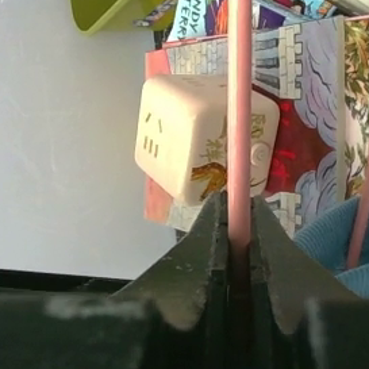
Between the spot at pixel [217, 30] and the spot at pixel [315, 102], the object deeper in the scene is the spot at pixel [217, 30].
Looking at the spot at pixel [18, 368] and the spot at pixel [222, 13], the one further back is the spot at pixel [222, 13].
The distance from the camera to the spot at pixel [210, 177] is 269 millimetres.
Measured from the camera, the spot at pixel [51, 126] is 961 millimetres away.
